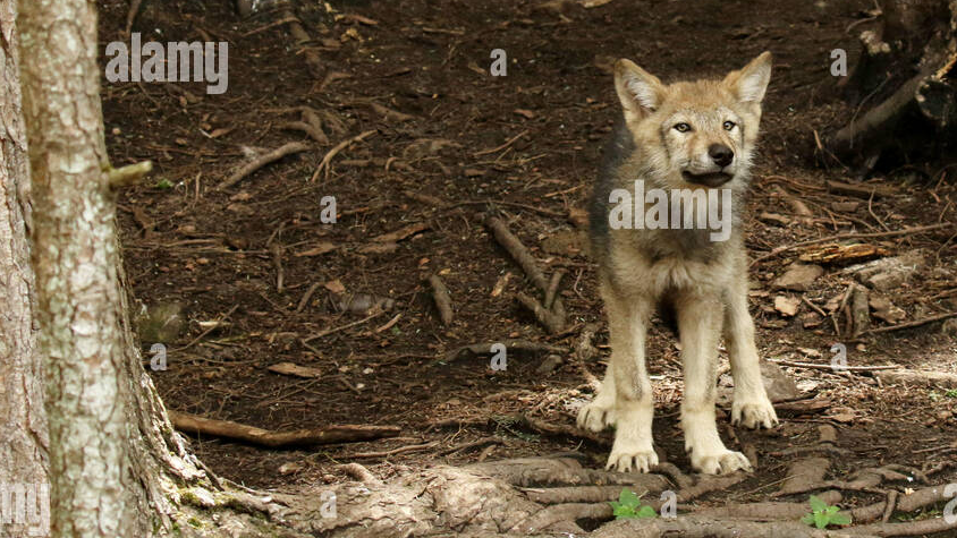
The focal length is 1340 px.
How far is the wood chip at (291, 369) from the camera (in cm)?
683.6
